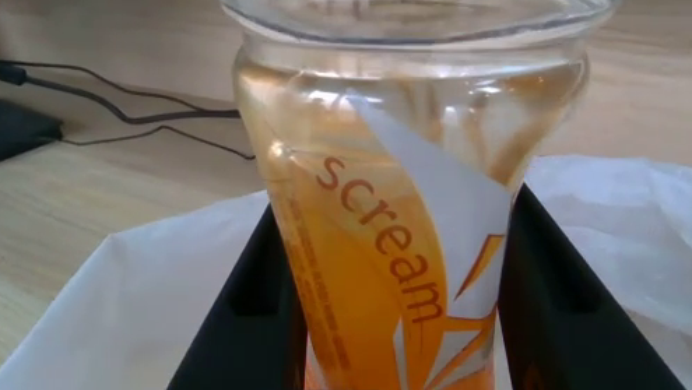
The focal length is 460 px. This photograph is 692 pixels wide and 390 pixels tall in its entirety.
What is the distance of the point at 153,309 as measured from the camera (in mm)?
213

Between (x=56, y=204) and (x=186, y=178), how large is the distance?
7.9cm

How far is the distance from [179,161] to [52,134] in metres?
0.134

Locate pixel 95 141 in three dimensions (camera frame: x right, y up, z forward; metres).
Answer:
(-0.196, 0.041, 0.360)

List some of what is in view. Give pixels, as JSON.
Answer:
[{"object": "bottle", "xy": [403, 243]}]

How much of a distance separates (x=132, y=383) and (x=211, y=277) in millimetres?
57

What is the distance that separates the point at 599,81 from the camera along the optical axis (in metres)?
0.281

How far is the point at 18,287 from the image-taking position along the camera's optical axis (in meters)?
0.228

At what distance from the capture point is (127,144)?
0.353 meters

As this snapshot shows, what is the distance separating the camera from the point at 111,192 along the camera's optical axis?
296 mm

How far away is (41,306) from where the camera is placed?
21.5cm

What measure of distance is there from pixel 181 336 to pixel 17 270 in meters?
0.105

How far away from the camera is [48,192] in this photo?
0.302m

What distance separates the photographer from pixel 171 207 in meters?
0.278

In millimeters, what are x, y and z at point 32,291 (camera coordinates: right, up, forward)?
(-152, -47, 224)
